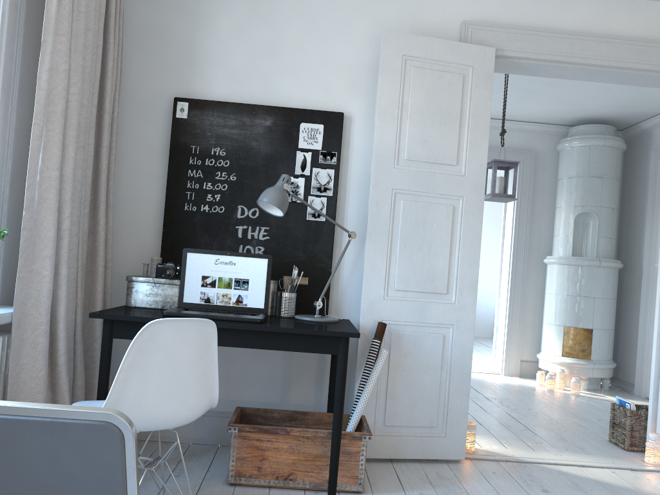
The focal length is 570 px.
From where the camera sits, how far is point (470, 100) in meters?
3.21

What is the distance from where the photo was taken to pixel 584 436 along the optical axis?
400cm

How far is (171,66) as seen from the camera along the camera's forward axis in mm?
3231

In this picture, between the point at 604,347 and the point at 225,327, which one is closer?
the point at 225,327

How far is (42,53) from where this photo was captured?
7.54ft

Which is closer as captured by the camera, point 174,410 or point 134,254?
point 174,410

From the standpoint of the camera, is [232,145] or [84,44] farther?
[232,145]

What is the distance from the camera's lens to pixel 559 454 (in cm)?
349

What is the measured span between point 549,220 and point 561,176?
1.74ft

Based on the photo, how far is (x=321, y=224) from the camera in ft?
10.5

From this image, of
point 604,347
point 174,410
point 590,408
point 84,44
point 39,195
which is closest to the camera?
point 174,410

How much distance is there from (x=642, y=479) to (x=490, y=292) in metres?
7.34

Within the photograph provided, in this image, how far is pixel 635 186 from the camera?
6179 millimetres

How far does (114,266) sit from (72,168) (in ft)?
2.72

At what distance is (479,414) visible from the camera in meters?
4.39

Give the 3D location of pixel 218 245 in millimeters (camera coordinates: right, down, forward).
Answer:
(-620, -71, 3169)

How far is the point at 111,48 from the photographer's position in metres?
2.92

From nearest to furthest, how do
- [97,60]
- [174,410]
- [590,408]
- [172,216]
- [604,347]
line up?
[174,410] → [97,60] → [172,216] → [590,408] → [604,347]

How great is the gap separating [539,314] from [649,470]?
124 inches

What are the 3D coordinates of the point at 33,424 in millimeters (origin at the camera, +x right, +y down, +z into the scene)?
(-430, 241, 827)

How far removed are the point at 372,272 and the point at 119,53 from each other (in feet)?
5.91

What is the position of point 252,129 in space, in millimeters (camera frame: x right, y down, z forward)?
(-434, -719, 3190)

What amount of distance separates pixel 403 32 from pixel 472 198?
99 cm
